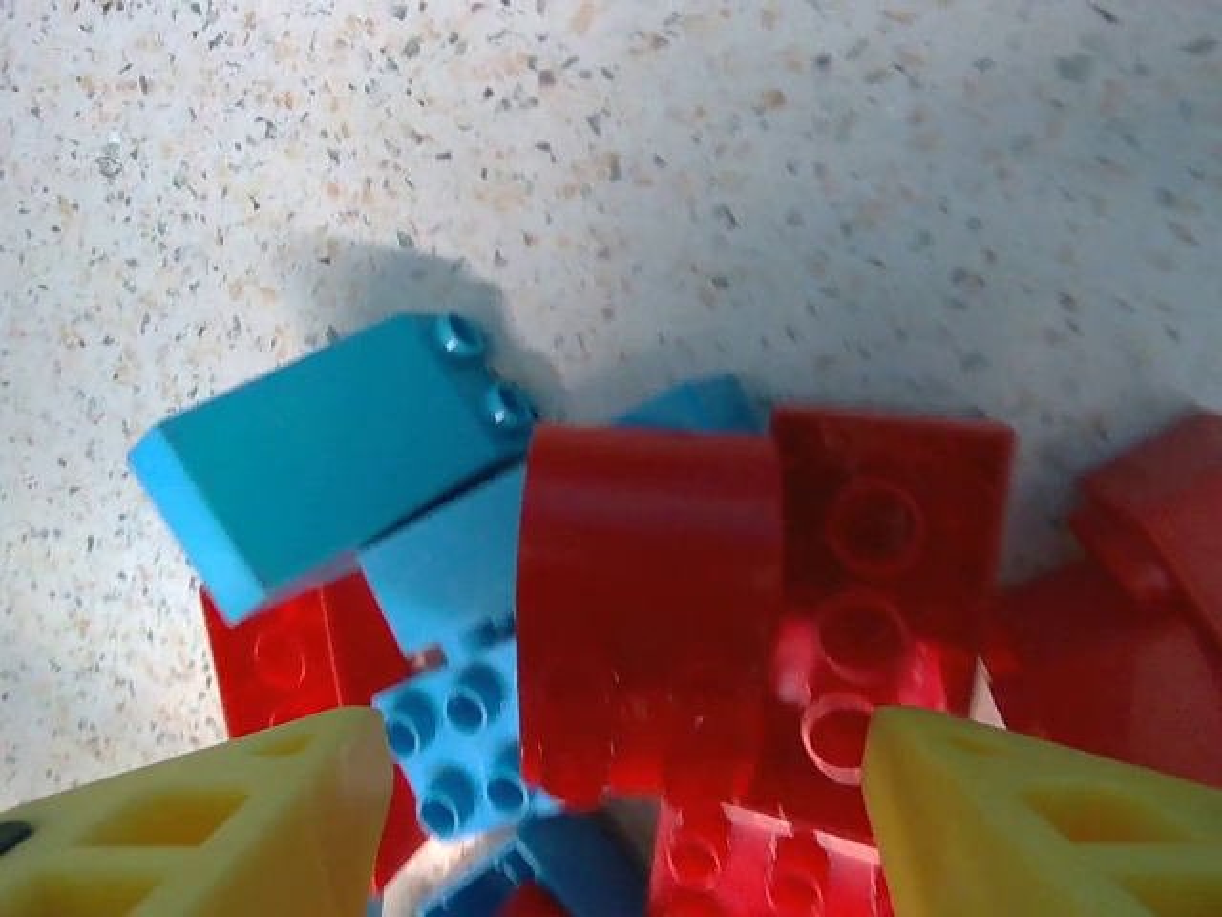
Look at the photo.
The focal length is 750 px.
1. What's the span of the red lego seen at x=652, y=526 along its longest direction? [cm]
It's 4.8 centimetres long.
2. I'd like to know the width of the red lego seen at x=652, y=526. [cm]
My estimate is 3.1 centimetres.
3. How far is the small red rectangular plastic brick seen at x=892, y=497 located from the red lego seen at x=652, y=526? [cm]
Best guess: 3.6 centimetres.
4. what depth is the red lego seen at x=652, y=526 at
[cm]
9.0 centimetres or so.
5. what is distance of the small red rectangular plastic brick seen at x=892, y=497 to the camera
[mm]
The camera is 102 millimetres from the small red rectangular plastic brick seen at x=892, y=497.
